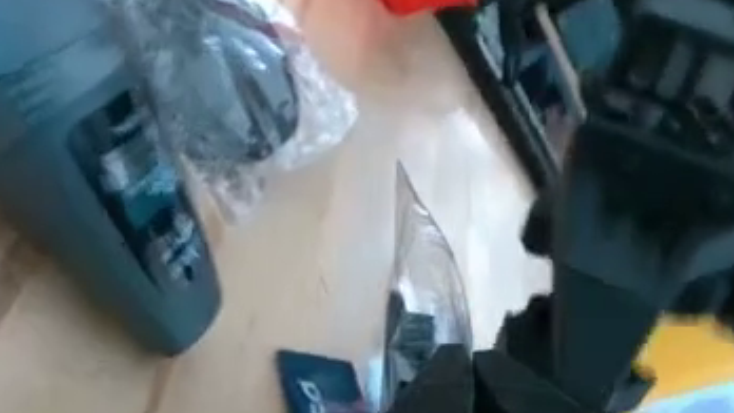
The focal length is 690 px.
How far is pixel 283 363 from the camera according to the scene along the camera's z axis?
9.17 inches

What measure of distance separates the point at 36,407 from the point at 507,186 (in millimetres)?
505

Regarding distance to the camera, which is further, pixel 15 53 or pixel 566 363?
pixel 566 363

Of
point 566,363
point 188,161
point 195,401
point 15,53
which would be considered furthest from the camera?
point 188,161

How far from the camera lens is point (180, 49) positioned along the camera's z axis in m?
0.228

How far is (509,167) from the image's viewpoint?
0.644 meters

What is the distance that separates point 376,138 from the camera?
38.5cm

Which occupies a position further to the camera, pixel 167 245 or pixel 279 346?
pixel 279 346

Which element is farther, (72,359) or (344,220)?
(344,220)

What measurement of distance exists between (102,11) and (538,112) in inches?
25.56

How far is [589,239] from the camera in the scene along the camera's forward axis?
17.6cm

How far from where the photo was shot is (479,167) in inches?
21.82

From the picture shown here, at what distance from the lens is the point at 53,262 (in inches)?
6.81

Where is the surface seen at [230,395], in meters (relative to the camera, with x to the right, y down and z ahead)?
(-0.042, 0.058, 0.210)

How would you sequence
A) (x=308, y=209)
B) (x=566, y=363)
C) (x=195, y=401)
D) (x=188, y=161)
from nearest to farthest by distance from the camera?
(x=566, y=363) < (x=195, y=401) < (x=188, y=161) < (x=308, y=209)

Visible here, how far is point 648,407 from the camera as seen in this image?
0.529m

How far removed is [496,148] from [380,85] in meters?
0.235

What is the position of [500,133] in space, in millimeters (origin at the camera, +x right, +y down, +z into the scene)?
(128, -69, 656)

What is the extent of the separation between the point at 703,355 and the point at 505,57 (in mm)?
320

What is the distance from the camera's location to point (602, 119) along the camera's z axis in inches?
7.32

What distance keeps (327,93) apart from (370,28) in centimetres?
13.8

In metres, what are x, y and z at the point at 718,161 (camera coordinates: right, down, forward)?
(0.091, -0.012, 0.175)

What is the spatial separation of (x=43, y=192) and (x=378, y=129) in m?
0.262
